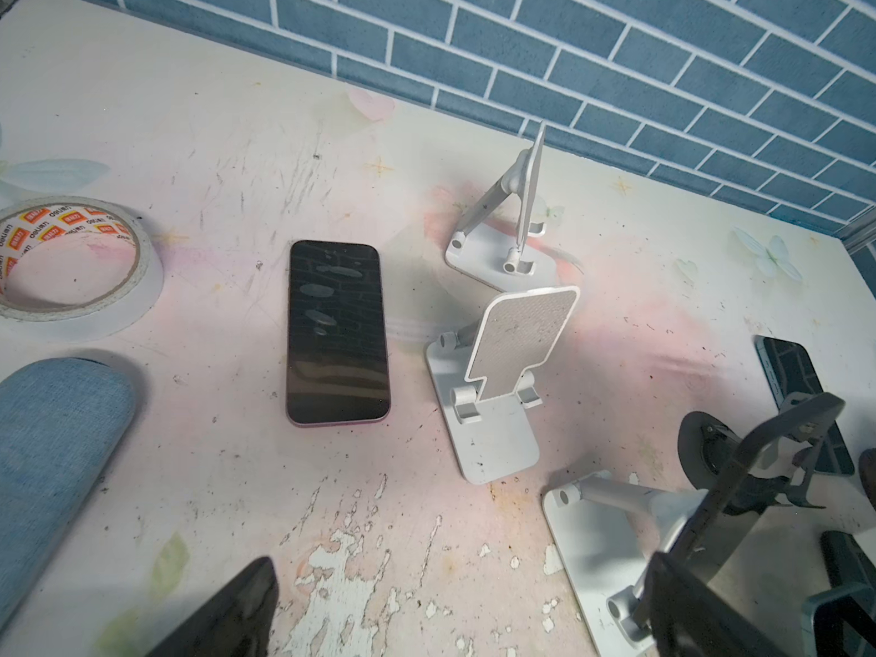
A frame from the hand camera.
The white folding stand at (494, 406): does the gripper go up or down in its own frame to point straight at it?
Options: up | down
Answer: down
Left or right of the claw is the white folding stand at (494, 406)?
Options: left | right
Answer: right
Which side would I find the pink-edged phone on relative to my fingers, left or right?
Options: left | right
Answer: left
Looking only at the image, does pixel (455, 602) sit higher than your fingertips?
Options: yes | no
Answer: no
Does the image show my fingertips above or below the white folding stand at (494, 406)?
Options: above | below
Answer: below
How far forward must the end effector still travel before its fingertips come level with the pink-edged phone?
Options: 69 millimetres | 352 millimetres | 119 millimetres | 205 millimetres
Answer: 205 millimetres
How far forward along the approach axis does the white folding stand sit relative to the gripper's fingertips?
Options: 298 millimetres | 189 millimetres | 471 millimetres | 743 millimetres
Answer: 189 millimetres
